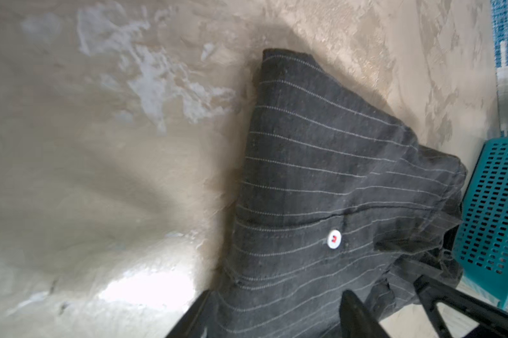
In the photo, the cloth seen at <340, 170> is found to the right of the gripper.
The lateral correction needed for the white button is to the right.
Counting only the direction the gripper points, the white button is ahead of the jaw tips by 6 centimeters.
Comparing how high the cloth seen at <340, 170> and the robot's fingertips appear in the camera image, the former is higher.
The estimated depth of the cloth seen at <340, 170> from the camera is 15 centimeters.
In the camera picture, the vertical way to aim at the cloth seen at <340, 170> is up.
